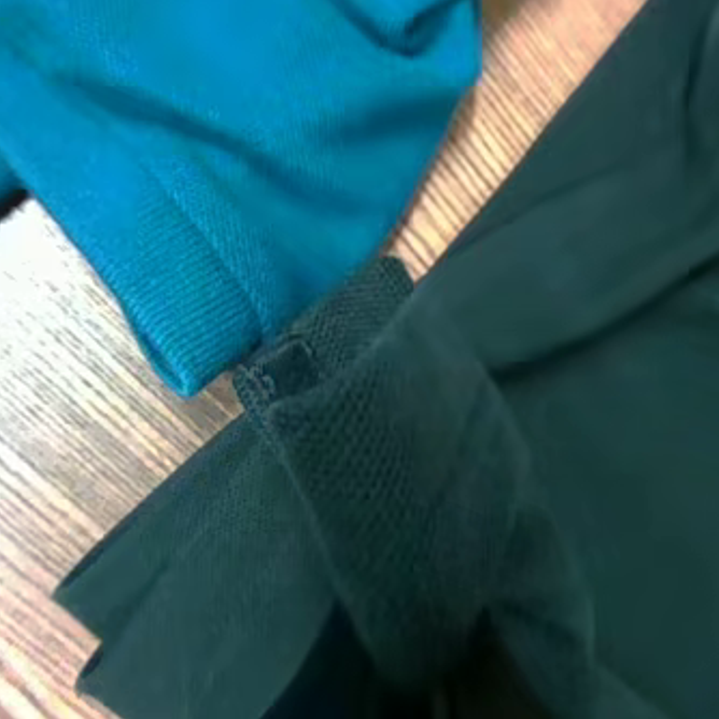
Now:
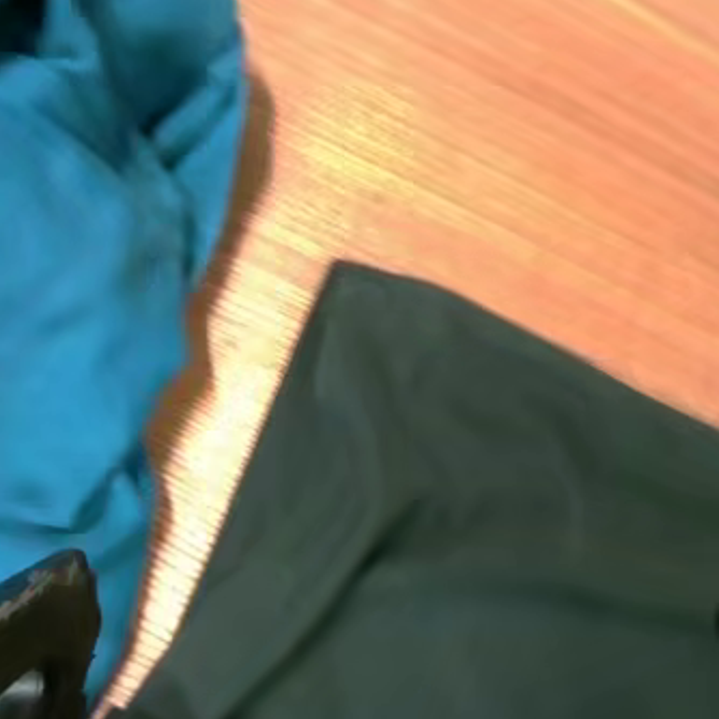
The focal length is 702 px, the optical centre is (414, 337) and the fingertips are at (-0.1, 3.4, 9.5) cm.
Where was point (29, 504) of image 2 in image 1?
out of view
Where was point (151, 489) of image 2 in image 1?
[480, 51]
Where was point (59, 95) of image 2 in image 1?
out of view
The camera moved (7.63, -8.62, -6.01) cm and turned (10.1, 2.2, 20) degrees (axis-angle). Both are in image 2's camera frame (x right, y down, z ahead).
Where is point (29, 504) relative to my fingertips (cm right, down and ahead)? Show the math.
In image 1: out of view, so can't triangulate
Depth ≈ 20.5 cm
Right of the camera ≈ -11.4 cm
Down from the camera ≈ 5.0 cm
From the fingertips = (right, down, depth) - fingertips = (-11.4, 5.0, 20.5) - (-0.1, 3.4, 9.5) = (-11.3, 1.6, 11.0) cm
Between the fingers? no
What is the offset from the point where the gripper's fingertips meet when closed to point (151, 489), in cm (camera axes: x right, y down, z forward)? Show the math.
In image 1: (480, 51)
Lens distortion: small
With the camera's turn undone = (480, 51) rotated by (-10.1, -2.2, -20) degrees = (375, 184)
Disparity in y = 184 - 489 = -305 px
Pixels from centre = 184 - 337 = -153 px
Depth = (focal length · move down - pixels from centre · move ahead) / disparity = (702 · (-8.62) - (-153) · (-6.01)) / (-305) = (-6051.24 - 919.53) / (-305) = -6970.77 / (-305) = 22.9 cm
Right of the camera = (x - centre x) · depth / focal length = (151 - 414) · 22.9 / 702 = -8.6 cm
Down from the camera = (y - centre y) · depth / focal length = (489 - 337) · 22.9 / 702 = 5.0 cm
From the fingertips = (right, down, depth) - fingertips = (-8.6, 5.0, 22.9) - (-0.1, 3.4, 9.5) = (-8.5, 1.6, 13.4) cm
Between the fingers? no
